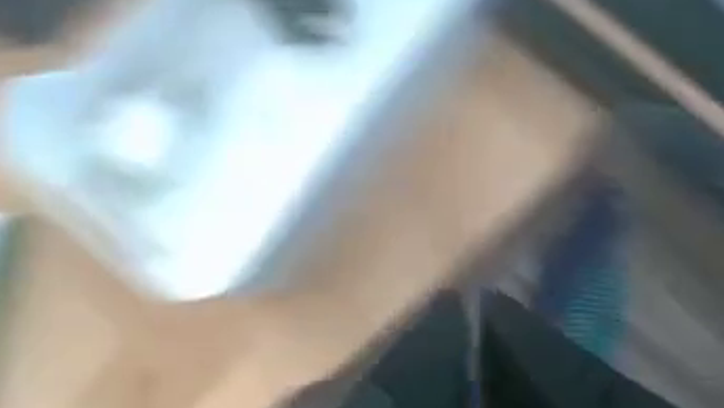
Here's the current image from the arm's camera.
Query: does the camera sit more than 14cm from pixel 127,226
Result: yes
Query: does the camera sit more than 30cm from pixel 7,236
Result: yes
Query: does the camera sit more than 4.2cm from pixel 535,406
Result: yes
Query: does the camera sit more than 15cm from pixel 497,247
Result: yes
Query: does the camera sit more than 20cm from pixel 457,379
Result: no
